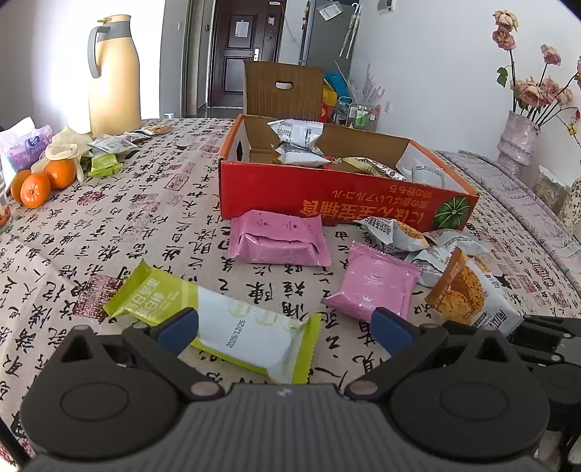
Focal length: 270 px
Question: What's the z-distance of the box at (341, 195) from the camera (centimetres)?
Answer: ~27.9 centimetres.

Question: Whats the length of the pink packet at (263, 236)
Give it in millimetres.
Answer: ~89 millimetres.

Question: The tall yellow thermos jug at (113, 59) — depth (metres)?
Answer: ~0.409 metres.

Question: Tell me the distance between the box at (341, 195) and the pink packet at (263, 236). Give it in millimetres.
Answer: ~98 millimetres.

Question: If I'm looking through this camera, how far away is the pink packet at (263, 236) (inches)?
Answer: ~9.5 inches.

